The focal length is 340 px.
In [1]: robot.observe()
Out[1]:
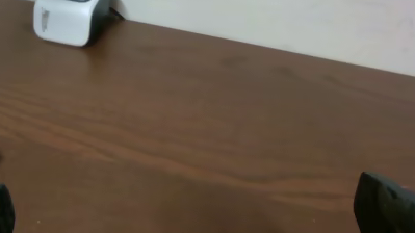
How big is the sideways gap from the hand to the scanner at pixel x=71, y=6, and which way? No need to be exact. Left 149 millimetres.
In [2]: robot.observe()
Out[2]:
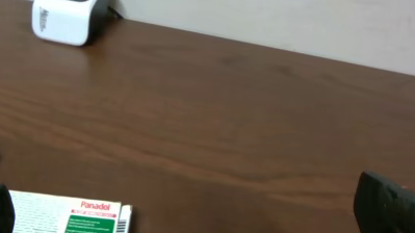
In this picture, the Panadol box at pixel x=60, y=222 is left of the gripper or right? Left.
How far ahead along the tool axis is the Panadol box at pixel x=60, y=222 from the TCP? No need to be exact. 105 millimetres.
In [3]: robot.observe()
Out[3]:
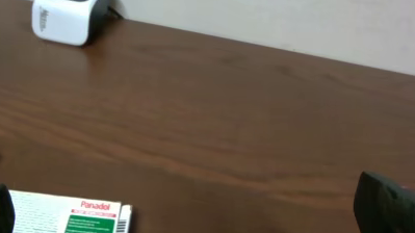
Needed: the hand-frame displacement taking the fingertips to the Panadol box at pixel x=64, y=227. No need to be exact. Left 79 millimetres, down 118 millimetres, forward 101 millimetres.
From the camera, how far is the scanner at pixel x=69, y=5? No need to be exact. 464 millimetres.
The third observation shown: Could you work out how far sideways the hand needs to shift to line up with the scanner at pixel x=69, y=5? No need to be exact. Left 151 millimetres.
